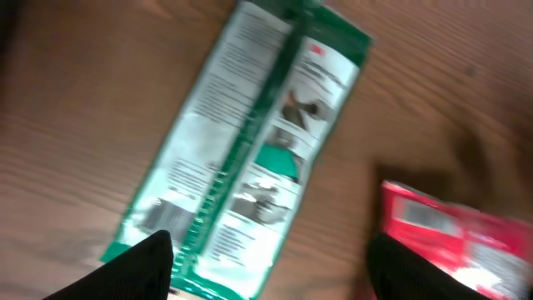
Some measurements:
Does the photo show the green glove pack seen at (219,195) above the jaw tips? yes
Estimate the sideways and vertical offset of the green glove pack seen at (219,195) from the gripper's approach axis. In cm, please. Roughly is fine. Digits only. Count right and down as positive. (-4, +7)
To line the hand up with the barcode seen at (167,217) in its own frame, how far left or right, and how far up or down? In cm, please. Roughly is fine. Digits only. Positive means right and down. (-9, +8)
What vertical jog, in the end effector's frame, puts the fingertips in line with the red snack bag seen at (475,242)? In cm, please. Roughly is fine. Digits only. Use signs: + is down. +11
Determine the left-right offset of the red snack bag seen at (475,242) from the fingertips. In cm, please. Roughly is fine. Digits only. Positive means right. +19
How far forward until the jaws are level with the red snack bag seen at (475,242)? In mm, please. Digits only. 109
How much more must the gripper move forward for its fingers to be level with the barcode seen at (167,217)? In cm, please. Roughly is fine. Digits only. 11
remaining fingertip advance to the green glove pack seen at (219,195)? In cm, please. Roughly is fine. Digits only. 13
